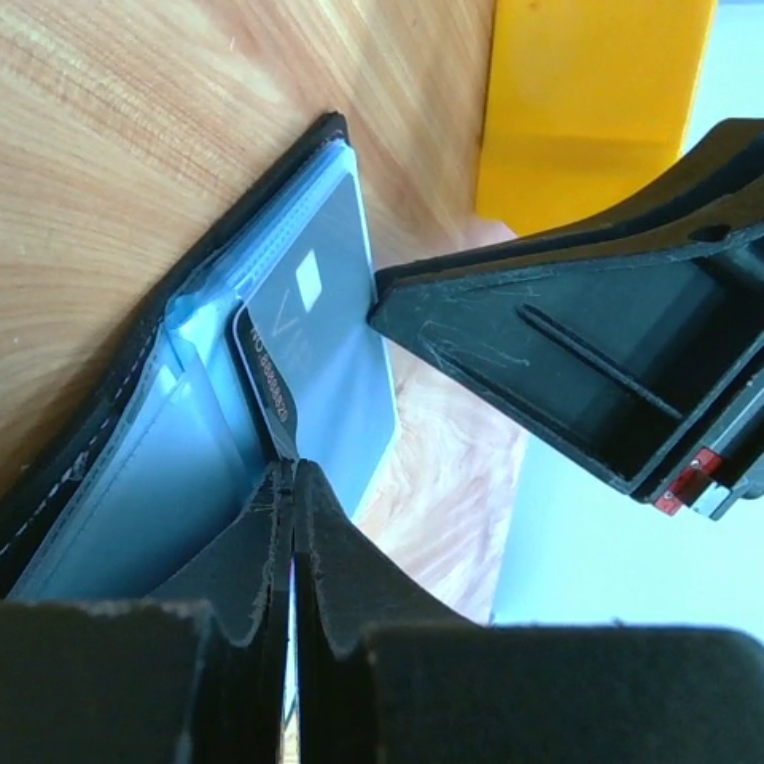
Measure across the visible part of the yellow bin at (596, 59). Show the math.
Real span: about 7.5 cm
Edges: (487, 103), (685, 125)
Span in the image = sqrt((685 - 487)^2 + (125 - 103)^2) = 199 px
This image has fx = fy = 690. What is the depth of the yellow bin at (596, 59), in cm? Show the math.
Distance = focal length * real span / span in the image = 690 * 7.5 / 199 = 26.0 cm
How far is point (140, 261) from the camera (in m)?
0.112
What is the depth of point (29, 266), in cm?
9.1
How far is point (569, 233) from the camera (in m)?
0.177
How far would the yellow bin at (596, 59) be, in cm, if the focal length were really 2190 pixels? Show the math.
Distance = focal length * real span / span in the image = 2190 * 7.5 / 199 = 82.5 cm
